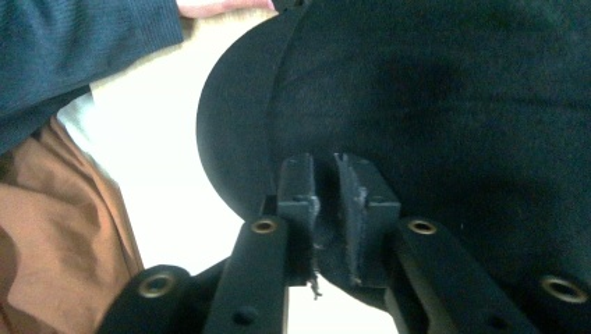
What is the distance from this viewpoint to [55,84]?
0.31 metres

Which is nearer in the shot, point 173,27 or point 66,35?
point 66,35

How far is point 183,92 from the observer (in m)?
0.35

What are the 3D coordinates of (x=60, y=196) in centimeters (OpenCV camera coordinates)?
(-28.5, 3.7, 36.6)

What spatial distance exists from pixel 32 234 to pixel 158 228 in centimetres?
13.3

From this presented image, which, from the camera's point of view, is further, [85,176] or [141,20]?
[85,176]

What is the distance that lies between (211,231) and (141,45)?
217 millimetres

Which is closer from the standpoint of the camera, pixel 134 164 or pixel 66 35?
pixel 66 35

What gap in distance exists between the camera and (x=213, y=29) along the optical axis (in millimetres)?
350

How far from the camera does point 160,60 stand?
35.3 cm

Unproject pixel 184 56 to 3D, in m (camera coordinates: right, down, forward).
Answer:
(-0.128, -0.129, 0.352)

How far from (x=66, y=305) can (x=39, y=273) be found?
46 mm

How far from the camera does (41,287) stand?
330 millimetres

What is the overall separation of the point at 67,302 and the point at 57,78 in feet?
0.80

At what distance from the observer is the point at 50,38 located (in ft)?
0.90

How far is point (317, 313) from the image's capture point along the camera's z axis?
0.35m

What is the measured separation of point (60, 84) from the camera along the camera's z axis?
310 mm
